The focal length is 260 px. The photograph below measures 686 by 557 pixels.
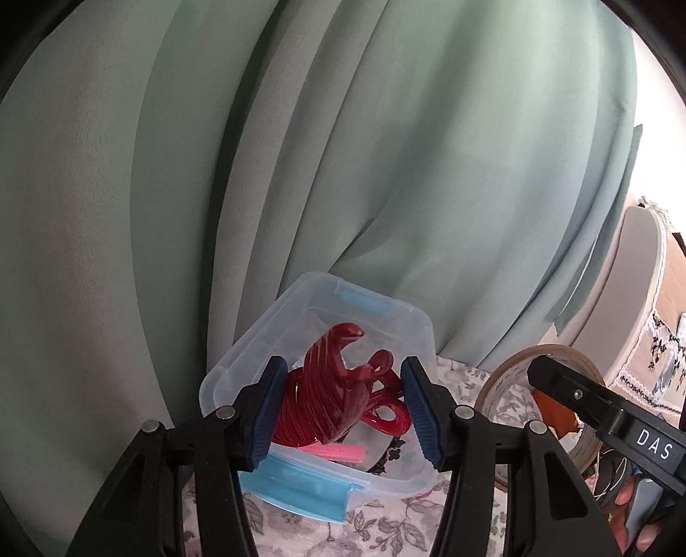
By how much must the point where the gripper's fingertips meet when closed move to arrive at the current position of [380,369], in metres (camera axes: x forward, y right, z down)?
(-0.010, 0.018, 0.000)

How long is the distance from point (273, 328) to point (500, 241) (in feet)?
1.32

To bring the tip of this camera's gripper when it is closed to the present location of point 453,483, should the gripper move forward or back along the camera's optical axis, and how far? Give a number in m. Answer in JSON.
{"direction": "back", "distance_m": 0.075}

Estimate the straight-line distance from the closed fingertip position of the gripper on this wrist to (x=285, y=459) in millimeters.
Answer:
102

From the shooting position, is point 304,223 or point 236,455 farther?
point 304,223

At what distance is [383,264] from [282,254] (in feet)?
0.59

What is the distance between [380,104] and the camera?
0.32m

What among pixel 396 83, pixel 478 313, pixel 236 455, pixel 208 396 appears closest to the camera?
pixel 236 455

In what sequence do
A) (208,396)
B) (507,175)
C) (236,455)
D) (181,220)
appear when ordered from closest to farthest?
(236,455), (208,396), (181,220), (507,175)

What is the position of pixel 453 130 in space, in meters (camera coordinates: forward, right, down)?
(0.311, 0.166, -0.245)

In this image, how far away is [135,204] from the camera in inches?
6.96

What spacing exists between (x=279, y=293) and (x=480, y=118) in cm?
45.1

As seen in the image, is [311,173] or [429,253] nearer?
[311,173]

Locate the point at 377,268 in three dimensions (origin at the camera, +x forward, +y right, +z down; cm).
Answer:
(46.8, 6.3, -4.6)

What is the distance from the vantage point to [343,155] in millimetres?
353

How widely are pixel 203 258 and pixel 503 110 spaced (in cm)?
51.3

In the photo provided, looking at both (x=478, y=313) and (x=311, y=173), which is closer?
(x=311, y=173)

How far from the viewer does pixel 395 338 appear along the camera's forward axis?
1.405 ft

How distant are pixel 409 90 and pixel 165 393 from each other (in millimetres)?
631

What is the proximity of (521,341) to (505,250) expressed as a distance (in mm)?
234

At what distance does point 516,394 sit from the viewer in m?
0.52

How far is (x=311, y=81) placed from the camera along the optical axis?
0.826 feet

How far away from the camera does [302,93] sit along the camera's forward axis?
0.844 ft

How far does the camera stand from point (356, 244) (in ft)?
1.52

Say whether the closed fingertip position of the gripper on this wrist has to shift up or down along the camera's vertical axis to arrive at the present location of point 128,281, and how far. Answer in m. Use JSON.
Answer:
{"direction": "up", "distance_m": 0.044}

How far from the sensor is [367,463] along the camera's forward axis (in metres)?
0.32

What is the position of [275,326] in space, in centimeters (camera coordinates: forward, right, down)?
(31.6, -8.2, 3.9)
